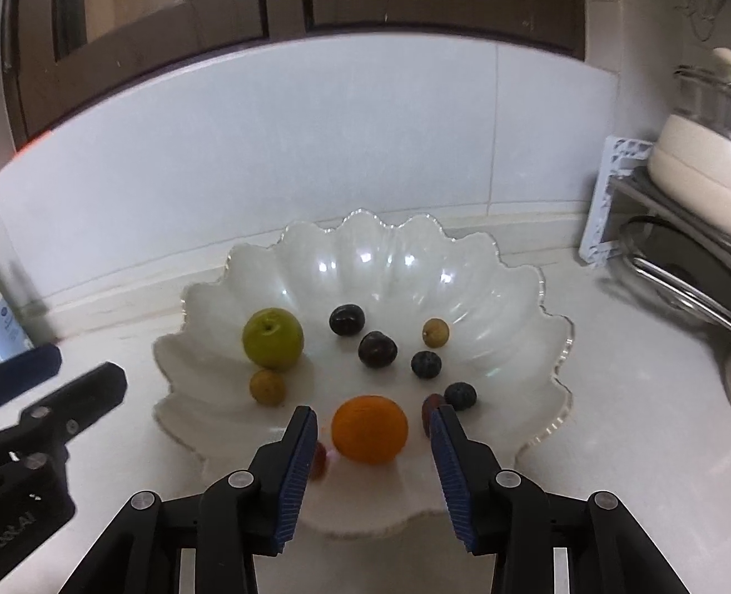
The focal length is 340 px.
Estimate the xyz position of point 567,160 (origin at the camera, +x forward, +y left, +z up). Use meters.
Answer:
(0.342, -0.243, 0.171)

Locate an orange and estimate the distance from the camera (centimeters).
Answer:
[369,429], 17.9 centimeters

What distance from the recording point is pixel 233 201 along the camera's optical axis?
0.31m

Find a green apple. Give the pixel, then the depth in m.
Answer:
(273,338), 0.240 m

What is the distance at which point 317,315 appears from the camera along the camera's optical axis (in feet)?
1.02

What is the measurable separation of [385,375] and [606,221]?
0.31 meters

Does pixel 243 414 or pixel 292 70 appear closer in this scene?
pixel 243 414

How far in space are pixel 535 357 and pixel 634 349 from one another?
16.0 cm

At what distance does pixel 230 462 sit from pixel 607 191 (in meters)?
0.42

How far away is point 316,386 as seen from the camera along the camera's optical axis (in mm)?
252

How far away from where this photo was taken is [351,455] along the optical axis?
0.604ft

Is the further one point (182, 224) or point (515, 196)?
point (515, 196)

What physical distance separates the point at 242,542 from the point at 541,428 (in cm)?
15.1

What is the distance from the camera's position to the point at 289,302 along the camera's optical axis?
1.039 feet

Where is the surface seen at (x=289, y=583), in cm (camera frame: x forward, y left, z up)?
(14.3, 4.6, -16.4)

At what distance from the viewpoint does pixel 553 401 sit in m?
0.16

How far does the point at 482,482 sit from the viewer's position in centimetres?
7.3

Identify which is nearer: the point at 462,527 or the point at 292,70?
the point at 462,527

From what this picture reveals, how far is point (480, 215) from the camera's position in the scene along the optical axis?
1.220 feet
